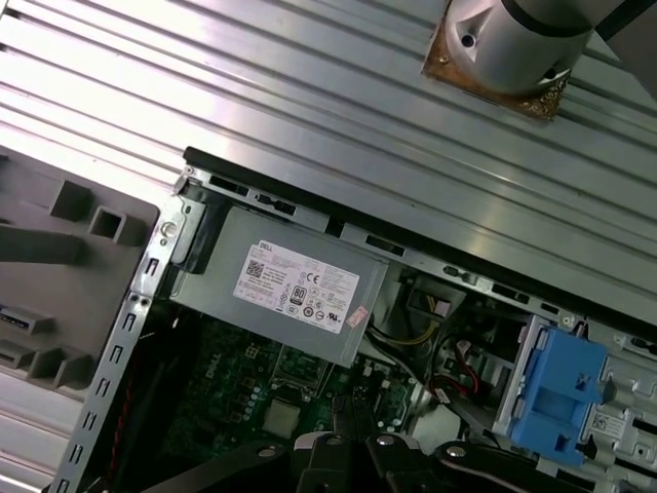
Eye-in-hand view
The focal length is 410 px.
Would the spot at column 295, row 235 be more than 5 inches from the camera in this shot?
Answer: Yes
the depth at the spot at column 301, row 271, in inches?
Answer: Around 11.1 inches
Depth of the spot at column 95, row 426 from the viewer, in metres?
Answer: Around 0.255 metres
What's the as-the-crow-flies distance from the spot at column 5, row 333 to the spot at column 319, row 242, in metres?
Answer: Around 0.365 metres
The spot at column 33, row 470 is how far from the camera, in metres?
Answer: Around 0.417 metres
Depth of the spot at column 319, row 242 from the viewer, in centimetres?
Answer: Around 28.2 centimetres
